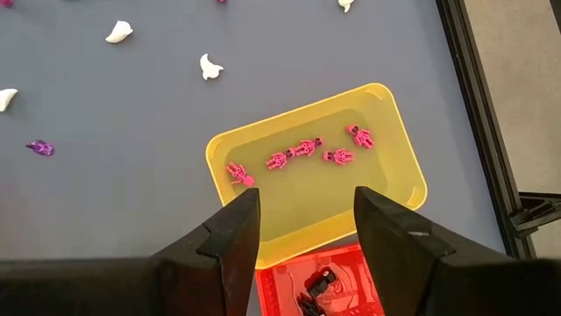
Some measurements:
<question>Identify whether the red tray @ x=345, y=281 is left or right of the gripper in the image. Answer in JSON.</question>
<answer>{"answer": "right"}</answer>
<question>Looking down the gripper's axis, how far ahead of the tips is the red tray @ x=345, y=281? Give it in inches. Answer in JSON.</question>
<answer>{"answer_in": 6.1}</answer>
